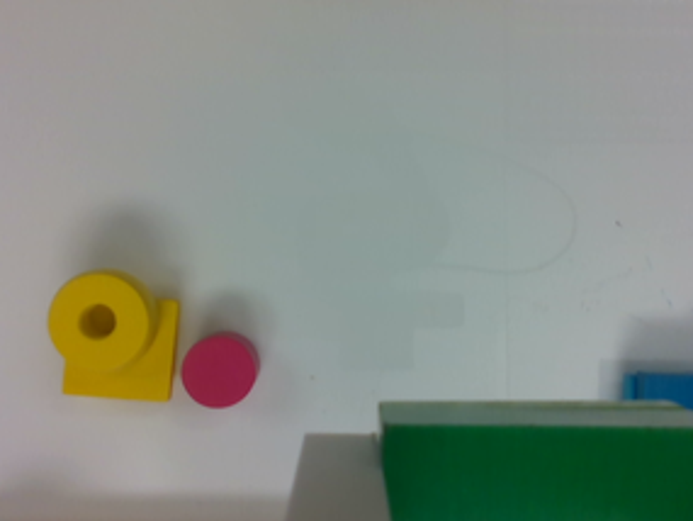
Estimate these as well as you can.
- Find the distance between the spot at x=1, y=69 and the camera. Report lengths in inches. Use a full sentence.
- Looking through the camera, the spot at x=1, y=69 is about 14.9in away.
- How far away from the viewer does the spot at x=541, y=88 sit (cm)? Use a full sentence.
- In this image, the depth of the spot at x=541, y=88 is roughly 38.4cm.
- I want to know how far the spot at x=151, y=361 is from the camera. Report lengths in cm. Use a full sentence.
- Looking through the camera, the spot at x=151, y=361 is about 36.0cm away.
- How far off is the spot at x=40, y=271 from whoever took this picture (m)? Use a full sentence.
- In this image, the depth of the spot at x=40, y=271 is roughly 0.378m.
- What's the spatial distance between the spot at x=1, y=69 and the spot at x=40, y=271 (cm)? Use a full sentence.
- The real-world distance between the spot at x=1, y=69 and the spot at x=40, y=271 is approximately 10.2cm.
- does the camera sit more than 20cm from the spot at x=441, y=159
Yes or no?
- Yes.
